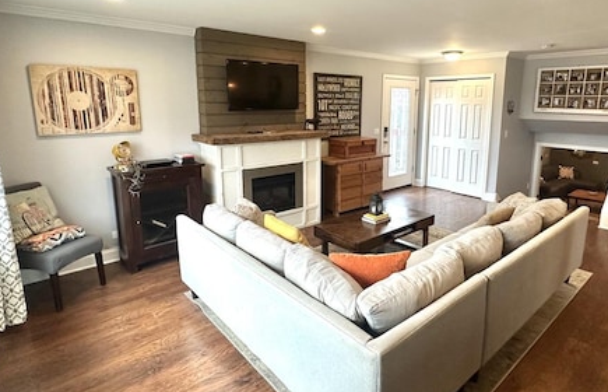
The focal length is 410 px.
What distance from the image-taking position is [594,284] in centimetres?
335

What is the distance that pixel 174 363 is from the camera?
2.56 meters

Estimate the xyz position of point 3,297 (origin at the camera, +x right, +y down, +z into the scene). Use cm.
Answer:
(-207, 71, 302)

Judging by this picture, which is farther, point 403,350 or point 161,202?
point 161,202

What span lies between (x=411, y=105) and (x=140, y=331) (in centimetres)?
590

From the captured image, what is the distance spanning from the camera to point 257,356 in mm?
2369

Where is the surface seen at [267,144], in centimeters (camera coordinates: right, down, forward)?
(-40, -58, 481)

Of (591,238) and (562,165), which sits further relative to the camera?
(562,165)

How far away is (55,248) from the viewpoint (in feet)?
11.0

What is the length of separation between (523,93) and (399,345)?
6049 millimetres

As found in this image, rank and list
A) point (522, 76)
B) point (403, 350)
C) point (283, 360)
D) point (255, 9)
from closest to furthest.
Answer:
point (403, 350) → point (283, 360) → point (255, 9) → point (522, 76)

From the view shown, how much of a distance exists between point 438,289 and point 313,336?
24.9 inches

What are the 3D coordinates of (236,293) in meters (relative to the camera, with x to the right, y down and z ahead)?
(-0.39, 0.59, 2.46)

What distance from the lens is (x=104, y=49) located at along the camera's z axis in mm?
4029

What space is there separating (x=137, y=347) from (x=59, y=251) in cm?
111

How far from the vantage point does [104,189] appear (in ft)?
13.9

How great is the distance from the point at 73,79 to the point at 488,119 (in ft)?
18.0

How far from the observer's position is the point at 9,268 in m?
3.05

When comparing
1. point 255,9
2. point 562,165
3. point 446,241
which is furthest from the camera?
point 562,165

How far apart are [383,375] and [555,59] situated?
6068 mm

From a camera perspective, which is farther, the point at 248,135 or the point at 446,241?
the point at 248,135

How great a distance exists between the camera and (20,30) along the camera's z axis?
364 cm

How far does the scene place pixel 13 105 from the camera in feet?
12.2
